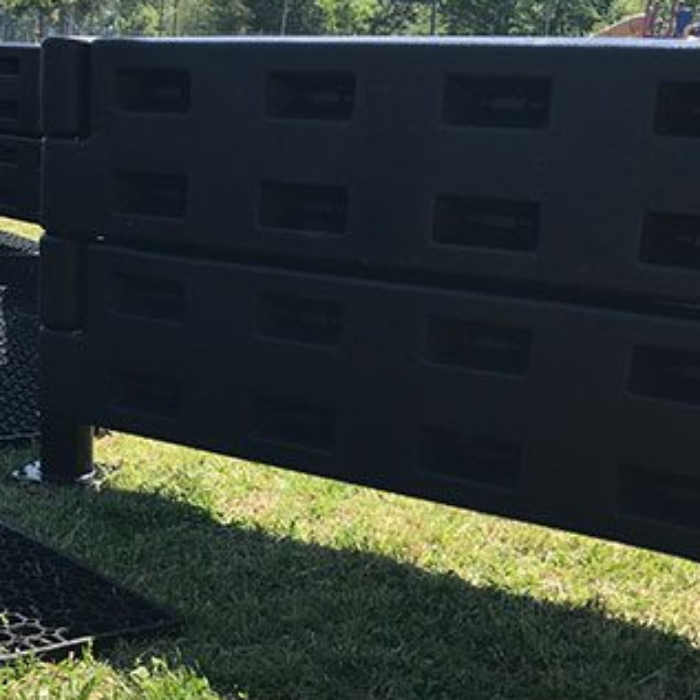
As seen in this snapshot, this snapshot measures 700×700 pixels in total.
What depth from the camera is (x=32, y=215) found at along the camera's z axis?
889 centimetres

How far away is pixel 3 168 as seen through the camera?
364 inches

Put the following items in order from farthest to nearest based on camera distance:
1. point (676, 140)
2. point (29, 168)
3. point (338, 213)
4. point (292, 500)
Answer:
point (29, 168)
point (292, 500)
point (338, 213)
point (676, 140)

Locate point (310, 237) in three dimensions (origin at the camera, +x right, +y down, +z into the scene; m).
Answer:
(-0.12, -0.34, 3.84)

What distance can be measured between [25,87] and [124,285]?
4872mm

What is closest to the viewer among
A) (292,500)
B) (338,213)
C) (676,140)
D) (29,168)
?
(676,140)

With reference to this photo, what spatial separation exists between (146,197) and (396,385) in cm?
114

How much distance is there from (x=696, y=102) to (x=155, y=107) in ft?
5.87

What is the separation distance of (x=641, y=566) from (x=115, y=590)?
169 centimetres

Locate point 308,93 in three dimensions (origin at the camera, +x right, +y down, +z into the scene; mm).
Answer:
(-127, -771, 3866)

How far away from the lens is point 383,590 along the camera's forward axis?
370 cm

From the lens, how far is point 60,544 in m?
3.96

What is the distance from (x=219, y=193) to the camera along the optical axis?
4009 mm

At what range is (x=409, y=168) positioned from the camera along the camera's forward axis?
11.9 ft

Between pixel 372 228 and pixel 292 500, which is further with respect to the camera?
pixel 292 500

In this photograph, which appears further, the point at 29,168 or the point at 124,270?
the point at 29,168

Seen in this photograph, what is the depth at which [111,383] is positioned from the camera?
14.3 feet

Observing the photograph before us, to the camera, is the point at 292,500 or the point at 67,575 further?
the point at 292,500

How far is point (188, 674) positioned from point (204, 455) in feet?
6.76

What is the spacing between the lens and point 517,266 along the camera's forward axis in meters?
3.48

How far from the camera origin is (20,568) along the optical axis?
369cm

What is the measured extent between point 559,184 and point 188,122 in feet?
4.24

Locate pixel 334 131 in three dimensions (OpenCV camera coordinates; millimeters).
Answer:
(-46, -642, 3762)
